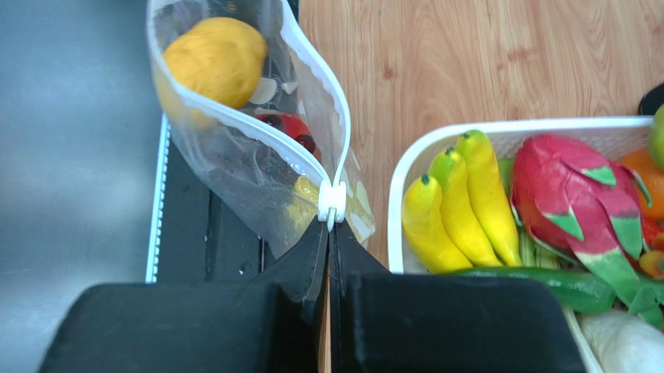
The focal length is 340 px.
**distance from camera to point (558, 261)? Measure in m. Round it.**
Around 0.32 m.

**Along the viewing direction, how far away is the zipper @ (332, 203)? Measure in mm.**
Around 128 mm.

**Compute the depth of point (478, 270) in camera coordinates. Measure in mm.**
Around 313 mm.

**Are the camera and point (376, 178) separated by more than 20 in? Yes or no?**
No.

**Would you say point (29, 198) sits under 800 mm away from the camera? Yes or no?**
Yes.

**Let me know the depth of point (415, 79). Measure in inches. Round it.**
Around 17 in.

